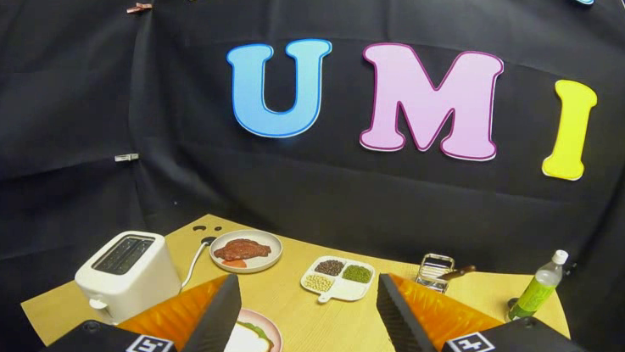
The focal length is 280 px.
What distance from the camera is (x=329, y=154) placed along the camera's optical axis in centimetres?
73.0

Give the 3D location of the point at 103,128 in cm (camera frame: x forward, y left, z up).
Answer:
(83.0, 79.9, 20.5)

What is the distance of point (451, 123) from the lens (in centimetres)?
58.6

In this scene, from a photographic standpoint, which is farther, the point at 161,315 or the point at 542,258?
the point at 542,258

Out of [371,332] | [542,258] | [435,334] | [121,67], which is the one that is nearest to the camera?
[435,334]

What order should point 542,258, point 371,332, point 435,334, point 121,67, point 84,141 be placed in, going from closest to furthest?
1. point 435,334
2. point 371,332
3. point 542,258
4. point 84,141
5. point 121,67

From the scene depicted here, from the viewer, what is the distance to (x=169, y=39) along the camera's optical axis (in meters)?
0.836

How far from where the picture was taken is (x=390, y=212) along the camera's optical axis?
0.711 m

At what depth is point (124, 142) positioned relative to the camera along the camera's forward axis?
0.919 m

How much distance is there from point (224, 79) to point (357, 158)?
0.495 metres

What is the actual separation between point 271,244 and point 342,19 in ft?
2.361

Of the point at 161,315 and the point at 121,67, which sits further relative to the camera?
the point at 121,67

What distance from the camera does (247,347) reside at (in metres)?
0.369

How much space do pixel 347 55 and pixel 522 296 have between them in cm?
75.1

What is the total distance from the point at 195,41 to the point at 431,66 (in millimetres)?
758

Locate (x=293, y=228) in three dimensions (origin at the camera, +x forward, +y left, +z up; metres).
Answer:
(0.852, 0.058, -0.188)

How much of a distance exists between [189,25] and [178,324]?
104.8cm

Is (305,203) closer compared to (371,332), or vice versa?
(371,332)

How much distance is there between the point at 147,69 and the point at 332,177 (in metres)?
0.882

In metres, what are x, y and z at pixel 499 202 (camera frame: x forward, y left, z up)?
(0.589, -0.472, -0.078)

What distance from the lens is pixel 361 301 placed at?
52.9cm

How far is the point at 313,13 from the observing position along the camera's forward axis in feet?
2.044

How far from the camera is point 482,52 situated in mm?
502
